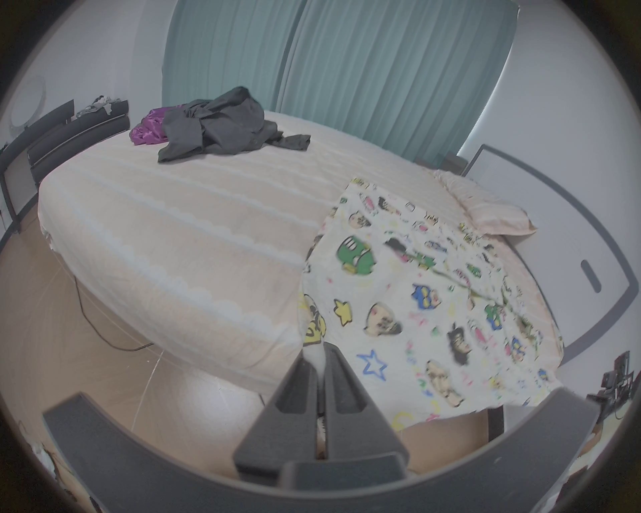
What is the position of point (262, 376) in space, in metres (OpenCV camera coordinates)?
(-0.056, 0.119, 0.146)

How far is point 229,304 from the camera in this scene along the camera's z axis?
0.141 m

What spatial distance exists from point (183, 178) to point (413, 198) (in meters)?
0.587

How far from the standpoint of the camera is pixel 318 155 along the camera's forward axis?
18.69 inches

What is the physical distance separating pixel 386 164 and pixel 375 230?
2.056ft

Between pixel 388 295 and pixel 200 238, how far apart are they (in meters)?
0.216

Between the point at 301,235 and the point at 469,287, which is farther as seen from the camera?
the point at 469,287

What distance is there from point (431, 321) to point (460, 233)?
1.273 feet

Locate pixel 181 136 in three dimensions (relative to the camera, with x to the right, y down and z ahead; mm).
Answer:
(-280, -243, 246)

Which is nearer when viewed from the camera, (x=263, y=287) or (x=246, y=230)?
(x=263, y=287)

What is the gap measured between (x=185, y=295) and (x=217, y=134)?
37.1 centimetres

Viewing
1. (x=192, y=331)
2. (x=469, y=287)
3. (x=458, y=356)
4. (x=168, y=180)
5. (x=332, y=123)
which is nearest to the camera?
(x=192, y=331)

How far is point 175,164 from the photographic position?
259 millimetres

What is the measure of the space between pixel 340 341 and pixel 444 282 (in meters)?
0.216

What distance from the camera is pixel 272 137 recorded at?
0.443m

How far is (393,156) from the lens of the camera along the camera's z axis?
3.286 feet

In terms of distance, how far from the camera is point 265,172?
0.316 metres

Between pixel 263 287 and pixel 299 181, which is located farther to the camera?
pixel 299 181

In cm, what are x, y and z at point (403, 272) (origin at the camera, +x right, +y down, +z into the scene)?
(11.2, 2.1, 21.6)

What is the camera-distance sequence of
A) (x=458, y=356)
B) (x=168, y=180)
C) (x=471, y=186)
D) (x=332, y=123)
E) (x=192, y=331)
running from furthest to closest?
(x=332, y=123)
(x=471, y=186)
(x=168, y=180)
(x=458, y=356)
(x=192, y=331)

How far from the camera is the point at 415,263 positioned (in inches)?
9.61

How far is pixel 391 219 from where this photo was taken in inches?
12.96

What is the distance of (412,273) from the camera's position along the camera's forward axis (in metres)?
0.225
